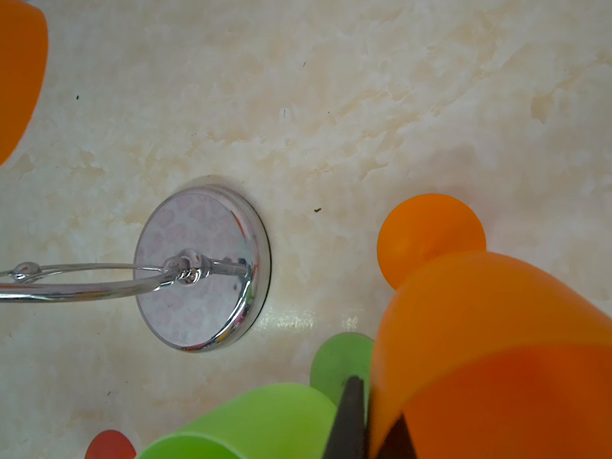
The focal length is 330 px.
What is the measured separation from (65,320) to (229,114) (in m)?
0.293

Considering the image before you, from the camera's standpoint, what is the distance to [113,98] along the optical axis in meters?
0.426

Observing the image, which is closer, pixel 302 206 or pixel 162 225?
pixel 302 206

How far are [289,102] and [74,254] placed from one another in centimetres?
30.7

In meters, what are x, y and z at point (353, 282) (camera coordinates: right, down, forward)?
(0.042, 0.042, 0.280)

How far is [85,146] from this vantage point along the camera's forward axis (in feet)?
1.449

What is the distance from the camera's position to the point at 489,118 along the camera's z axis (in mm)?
234

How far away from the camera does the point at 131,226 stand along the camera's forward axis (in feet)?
1.311

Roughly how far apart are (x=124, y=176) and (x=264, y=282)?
0.706ft

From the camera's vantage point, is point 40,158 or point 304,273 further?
point 40,158

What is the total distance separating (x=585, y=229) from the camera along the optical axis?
202 mm

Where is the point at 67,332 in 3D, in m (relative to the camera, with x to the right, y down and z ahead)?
(-0.260, 0.106, 0.433)

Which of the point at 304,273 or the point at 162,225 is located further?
the point at 162,225

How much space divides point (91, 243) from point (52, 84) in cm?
21.1

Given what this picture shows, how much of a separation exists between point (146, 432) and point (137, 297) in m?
0.126

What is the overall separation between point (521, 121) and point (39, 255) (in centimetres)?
54.6

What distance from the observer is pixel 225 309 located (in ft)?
1.025

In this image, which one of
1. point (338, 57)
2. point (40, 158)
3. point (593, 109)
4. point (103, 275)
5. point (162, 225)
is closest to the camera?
point (593, 109)

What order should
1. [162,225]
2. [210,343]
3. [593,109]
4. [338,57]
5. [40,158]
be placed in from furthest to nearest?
[40,158]
[162,225]
[210,343]
[338,57]
[593,109]

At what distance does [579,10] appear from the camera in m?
0.207

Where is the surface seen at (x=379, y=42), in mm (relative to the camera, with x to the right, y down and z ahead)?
(67, -158, 279)

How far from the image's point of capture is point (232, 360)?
330 millimetres

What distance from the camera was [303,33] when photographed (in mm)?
315
